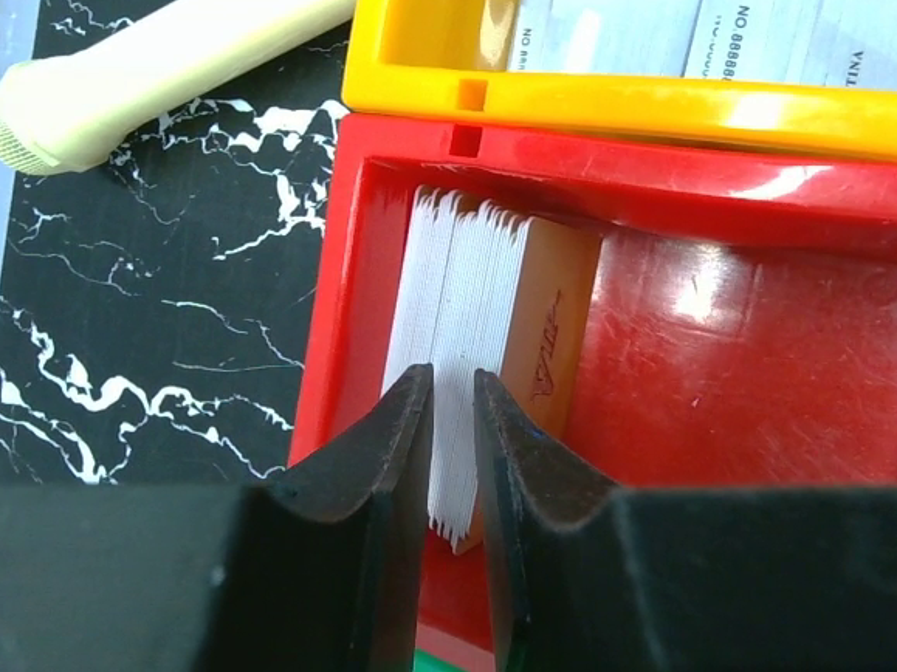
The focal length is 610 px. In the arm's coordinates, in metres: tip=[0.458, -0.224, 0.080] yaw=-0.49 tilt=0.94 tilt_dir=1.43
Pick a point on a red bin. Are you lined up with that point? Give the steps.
Red bin: pixel (363, 302)
Where the gripper would land if lowered straight down: (472, 375)
Error right in the picture ~ -0.027 m
Error up in the picture ~ 0.019 m
Picture right, in the arm's axes = (cos(yaw), sin(yaw)) = (cos(-0.49), sin(-0.49)) = (0.882, -0.471)
Picture up, in the arm's axes = (-sin(yaw), cos(yaw)) = (0.471, 0.882)
Move = error right * picture right + error up * picture up = -0.027 * (0.882, -0.471) + 0.019 * (0.471, 0.882) = (-0.015, 0.029) m
Goal = tip + move = (0.458, -0.224) + (-0.015, 0.029) = (0.443, -0.195) m
Length of the move = sqrt((-0.015)**2 + 0.029**2) = 0.033 m
Lined up (within 0.02 m)? 0.033 >= 0.02, so no
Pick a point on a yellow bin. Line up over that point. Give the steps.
Yellow bin: pixel (440, 8)
Where the gripper would land if lowered straight down: (472, 375)
Error right in the picture ~ -0.010 m
Error up in the picture ~ 0.098 m
Picture right, in the arm's axes = (cos(yaw), sin(yaw)) = (cos(-0.49), sin(-0.49)) = (0.882, -0.471)
Picture up, in the arm's axes = (-sin(yaw), cos(yaw)) = (0.471, 0.882)
Move = error right * picture right + error up * picture up = -0.010 * (0.882, -0.471) + 0.098 * (0.471, 0.882) = (0.037, 0.091) m
Goal = tip + move = (0.458, -0.224) + (0.037, 0.091) = (0.495, -0.133) m
Length of the move = sqrt(0.037**2 + 0.091**2) = 0.098 m
Lined up before the move (within 0.02 m)? 0.098 >= 0.02, so no
